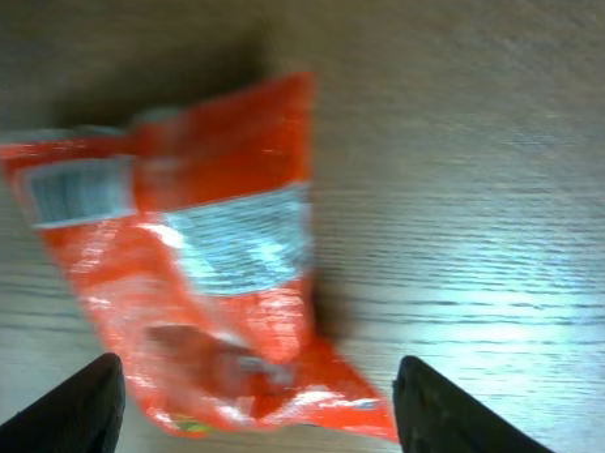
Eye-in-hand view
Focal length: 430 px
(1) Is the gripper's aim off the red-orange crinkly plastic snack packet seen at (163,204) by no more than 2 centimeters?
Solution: no
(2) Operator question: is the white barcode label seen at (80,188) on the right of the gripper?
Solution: no
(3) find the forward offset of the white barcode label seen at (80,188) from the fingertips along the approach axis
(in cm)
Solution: 4.9 centimeters
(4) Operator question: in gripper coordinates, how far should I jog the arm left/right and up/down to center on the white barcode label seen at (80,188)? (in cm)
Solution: left by 5.4 centimeters, up by 2.7 centimeters
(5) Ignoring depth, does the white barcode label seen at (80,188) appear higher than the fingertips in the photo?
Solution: yes
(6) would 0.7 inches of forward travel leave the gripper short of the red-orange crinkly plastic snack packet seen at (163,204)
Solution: yes
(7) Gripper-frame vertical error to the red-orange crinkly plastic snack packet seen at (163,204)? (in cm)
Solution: up by 2.5 centimeters
